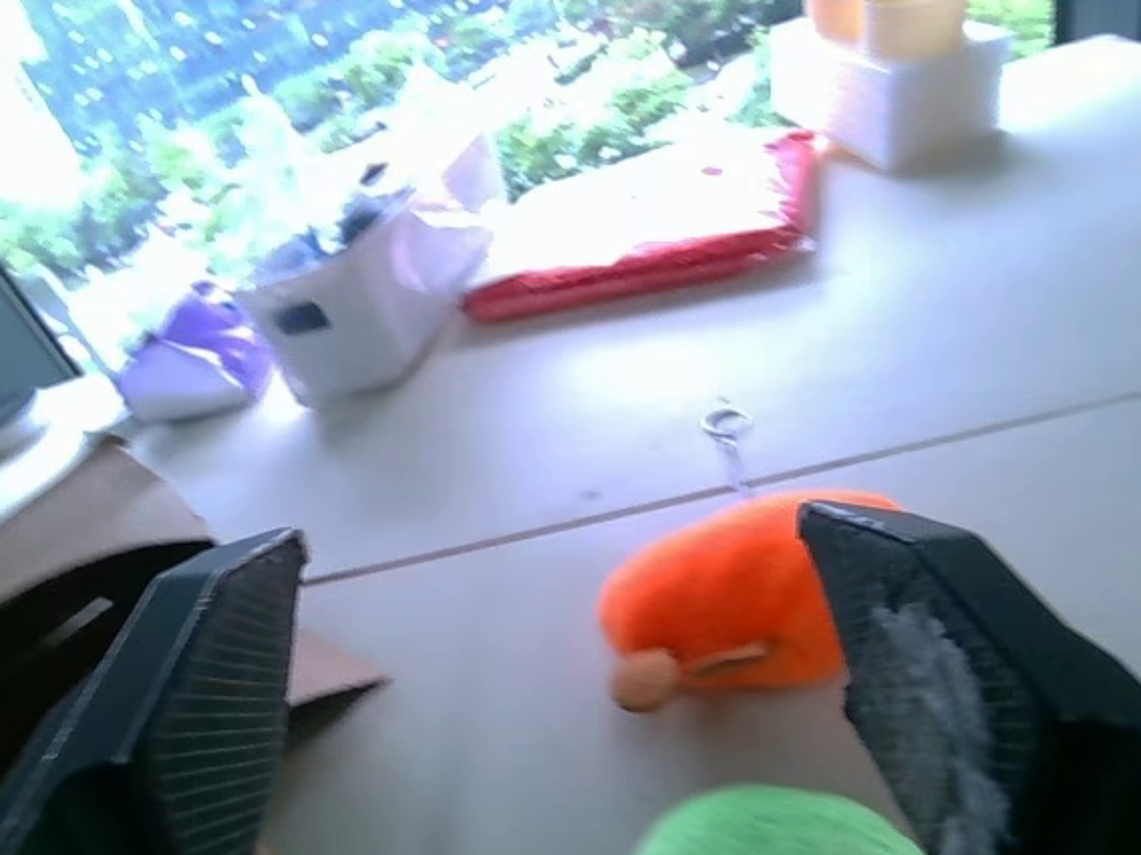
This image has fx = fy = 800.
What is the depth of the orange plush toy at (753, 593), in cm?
23.5
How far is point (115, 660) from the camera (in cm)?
6.9
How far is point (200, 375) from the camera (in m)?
0.58
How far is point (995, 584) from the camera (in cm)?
7.0
